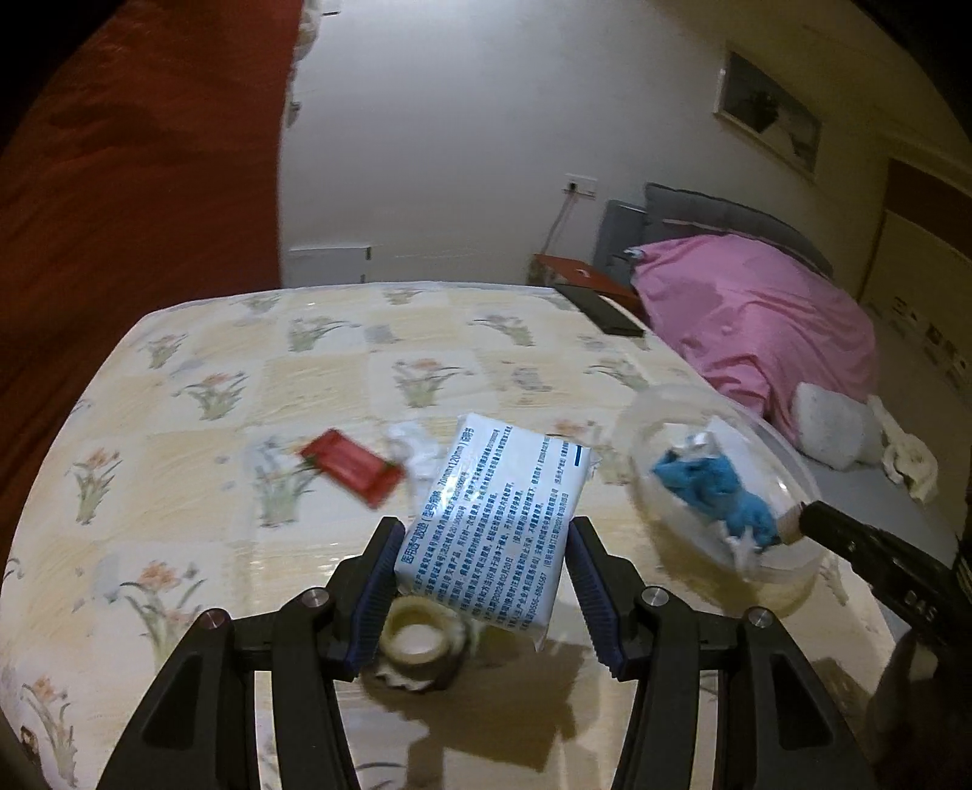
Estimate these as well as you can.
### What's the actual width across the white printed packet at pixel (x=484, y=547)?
4.6 centimetres

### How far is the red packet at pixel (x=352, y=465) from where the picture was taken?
23.9 centimetres

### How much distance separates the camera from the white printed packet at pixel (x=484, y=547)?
10.8 centimetres

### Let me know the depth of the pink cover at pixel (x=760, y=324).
90.0 centimetres

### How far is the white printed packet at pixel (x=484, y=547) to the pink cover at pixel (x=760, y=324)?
120.6 centimetres

